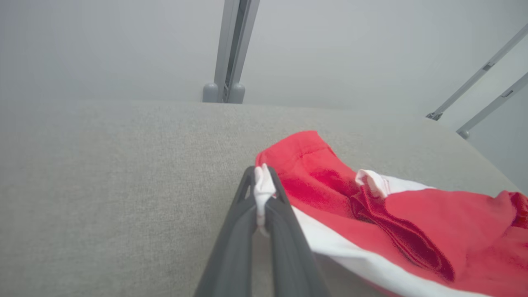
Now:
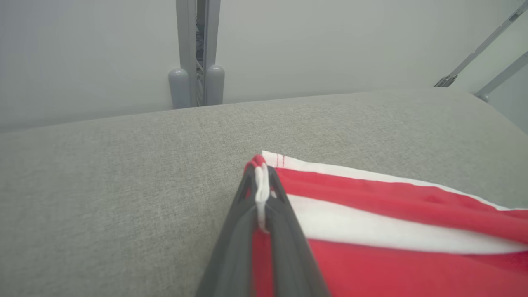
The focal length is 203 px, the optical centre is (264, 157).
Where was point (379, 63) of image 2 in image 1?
[370, 95]
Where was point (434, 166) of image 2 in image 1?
[385, 155]
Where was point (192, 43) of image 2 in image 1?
[225, 66]
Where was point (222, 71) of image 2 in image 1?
[243, 89]
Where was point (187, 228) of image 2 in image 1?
[230, 152]
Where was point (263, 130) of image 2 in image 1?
[273, 119]
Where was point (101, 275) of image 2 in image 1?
[190, 161]
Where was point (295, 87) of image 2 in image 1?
[299, 108]
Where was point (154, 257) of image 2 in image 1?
[214, 159]
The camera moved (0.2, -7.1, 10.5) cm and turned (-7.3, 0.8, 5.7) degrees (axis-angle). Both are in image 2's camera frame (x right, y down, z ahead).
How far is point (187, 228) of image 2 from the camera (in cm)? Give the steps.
Same point in image 1: (230, 152)
Lens distortion: small
Corrected for the turn = (230, 152) rotated by (7.3, -0.8, -5.7) degrees = (225, 130)
Parallax in y = 130 - 228 = -98 px
Pixels from centre = 130 - 157 = -27 px
Depth = (focal length * move down - pixels from centre * move ahead) / parallax = (203 * (-7.1) - (-27) * 10.5) / (-98) = (-1441.3 - (-283.5)) / (-98) = -1157.8 / (-98) = 11.8 cm
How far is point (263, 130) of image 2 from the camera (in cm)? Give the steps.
Same point in image 1: (273, 119)
Lens distortion: small
Corrected for the turn = (273, 119) rotated by (7.3, -0.8, -5.7) degrees = (265, 91)
Parallax in y = 91 - 130 = -39 px
Pixels from centre = 91 - 157 = -66 px
Depth = (focal length * move down - pixels from centre * move ahead) / parallax = (203 * (-7.1) - (-66) * 10.5) / (-39) = (-1441.3 - (-693)) / (-39) = -748.3 / (-39) = 19.2 cm
